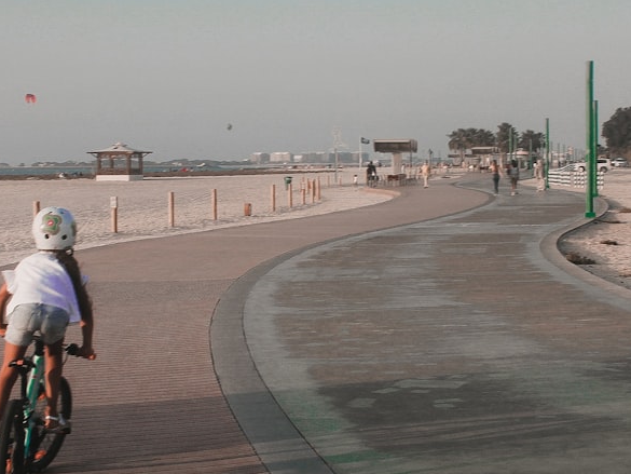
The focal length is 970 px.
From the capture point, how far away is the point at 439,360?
789 centimetres

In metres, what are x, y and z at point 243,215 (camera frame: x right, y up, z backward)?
(-2.45, 0.74, -33.25)

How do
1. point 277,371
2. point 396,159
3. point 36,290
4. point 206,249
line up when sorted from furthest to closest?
point 396,159
point 206,249
point 277,371
point 36,290

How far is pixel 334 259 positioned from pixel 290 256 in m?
0.95

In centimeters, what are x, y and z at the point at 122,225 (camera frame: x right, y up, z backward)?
(-580, 36, -2957)

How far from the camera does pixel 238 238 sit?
21.1 metres

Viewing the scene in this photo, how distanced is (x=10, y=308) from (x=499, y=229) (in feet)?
59.4

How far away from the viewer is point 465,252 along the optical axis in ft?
55.5

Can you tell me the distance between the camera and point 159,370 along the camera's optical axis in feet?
25.3

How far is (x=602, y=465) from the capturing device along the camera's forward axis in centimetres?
502

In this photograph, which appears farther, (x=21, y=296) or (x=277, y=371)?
(x=277, y=371)

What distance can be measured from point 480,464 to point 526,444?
0.45 metres

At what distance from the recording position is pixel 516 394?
6609 mm

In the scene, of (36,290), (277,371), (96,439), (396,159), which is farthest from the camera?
(396,159)

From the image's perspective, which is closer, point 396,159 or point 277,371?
point 277,371

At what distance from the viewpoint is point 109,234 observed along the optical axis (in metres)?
25.0

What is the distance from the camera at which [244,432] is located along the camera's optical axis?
5.87 m

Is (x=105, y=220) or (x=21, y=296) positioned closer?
(x=21, y=296)

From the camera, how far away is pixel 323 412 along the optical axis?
632 cm

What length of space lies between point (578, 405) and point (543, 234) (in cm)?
1443

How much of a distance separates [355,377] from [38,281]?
10.2 feet

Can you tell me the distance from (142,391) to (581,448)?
3188 mm

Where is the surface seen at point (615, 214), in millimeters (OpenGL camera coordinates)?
(9085, 680, -29035)
